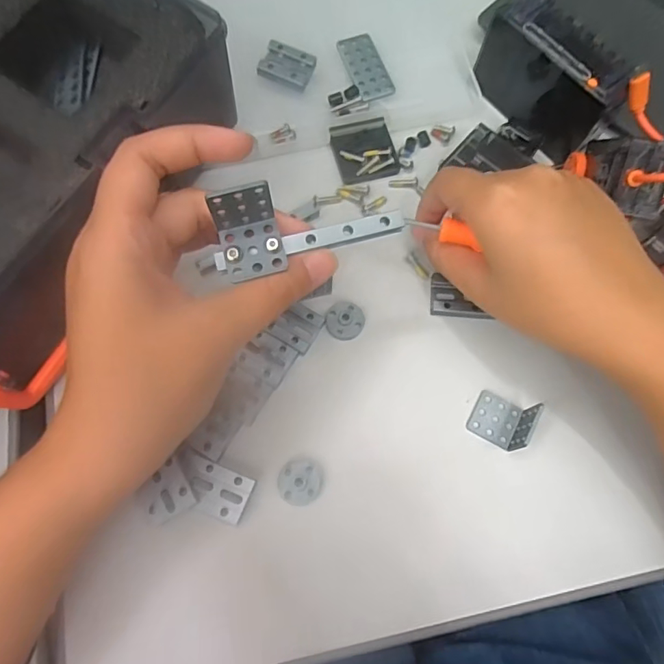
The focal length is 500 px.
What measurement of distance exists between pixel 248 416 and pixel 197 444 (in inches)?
1.15

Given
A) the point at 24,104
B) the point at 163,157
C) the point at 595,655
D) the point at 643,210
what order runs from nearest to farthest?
1. the point at 163,157
2. the point at 24,104
3. the point at 643,210
4. the point at 595,655

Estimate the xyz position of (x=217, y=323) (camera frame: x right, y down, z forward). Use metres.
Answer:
(-0.042, -0.003, 0.187)

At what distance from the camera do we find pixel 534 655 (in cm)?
36.7

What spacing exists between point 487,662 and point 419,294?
0.945ft

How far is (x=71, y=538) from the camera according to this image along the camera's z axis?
0.206 metres

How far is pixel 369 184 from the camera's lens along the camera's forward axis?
31.3cm

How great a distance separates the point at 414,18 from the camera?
0.347 metres

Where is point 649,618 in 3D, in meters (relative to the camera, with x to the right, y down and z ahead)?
(0.246, 0.223, 0.392)

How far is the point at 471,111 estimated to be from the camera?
1.094ft

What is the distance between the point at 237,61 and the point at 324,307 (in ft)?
0.582

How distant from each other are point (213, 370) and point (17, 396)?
114mm

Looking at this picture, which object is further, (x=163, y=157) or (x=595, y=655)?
(x=595, y=655)

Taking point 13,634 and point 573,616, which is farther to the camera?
point 573,616

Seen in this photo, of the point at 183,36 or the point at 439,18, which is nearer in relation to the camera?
the point at 183,36

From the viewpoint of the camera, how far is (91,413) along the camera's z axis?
183 millimetres

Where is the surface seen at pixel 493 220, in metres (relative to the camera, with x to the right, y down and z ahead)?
(0.070, -0.048, 0.218)

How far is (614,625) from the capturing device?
0.378 meters

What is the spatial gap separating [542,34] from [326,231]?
19.1 cm

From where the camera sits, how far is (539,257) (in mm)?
216

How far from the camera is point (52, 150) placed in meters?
0.227

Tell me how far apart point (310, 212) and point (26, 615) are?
238 millimetres

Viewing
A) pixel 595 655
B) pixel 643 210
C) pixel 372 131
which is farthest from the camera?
pixel 595 655
